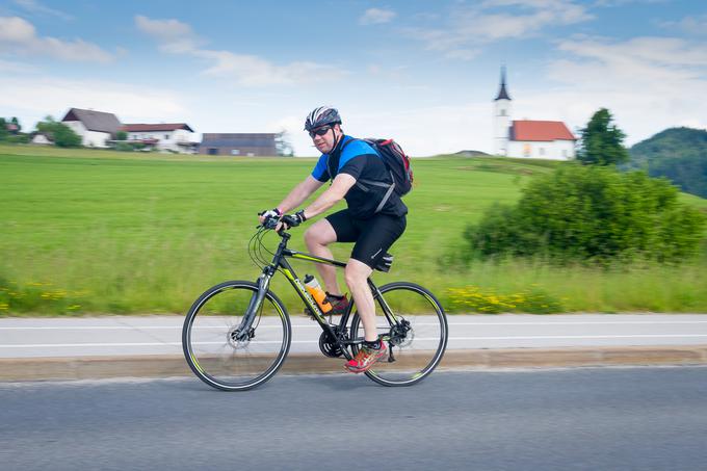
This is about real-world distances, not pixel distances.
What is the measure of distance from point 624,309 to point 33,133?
201 ft

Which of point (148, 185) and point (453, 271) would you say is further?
point (148, 185)

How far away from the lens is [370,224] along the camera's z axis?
5.55m

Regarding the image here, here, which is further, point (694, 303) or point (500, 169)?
point (500, 169)

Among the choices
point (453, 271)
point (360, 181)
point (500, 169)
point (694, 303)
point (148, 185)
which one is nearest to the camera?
point (360, 181)

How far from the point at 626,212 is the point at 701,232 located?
5.22 feet

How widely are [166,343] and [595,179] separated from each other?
10.3m

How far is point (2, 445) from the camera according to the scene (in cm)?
405

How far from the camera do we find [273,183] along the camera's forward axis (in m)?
42.6

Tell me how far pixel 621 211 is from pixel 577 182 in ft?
3.42

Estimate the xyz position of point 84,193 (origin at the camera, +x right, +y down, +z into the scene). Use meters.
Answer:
(-12.55, -1.94, 33.28)

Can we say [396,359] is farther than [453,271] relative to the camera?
No

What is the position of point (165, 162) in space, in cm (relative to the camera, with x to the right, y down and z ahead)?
(-1465, -568, 5566)

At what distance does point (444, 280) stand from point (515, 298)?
1485 millimetres

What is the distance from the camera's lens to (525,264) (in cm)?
1241

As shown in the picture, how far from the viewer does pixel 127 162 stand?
52.8 metres

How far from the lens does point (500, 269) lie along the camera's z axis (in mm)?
11602

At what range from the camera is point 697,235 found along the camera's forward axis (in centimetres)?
1394

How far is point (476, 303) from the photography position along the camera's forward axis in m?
9.10

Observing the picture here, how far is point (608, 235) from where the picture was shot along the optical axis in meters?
13.8

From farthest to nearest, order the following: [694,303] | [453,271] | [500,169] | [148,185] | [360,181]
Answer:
[500,169] > [148,185] > [453,271] > [694,303] > [360,181]

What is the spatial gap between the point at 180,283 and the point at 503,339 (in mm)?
4318

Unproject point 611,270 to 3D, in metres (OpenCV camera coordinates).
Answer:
(4.59, 0.63, 12.66)
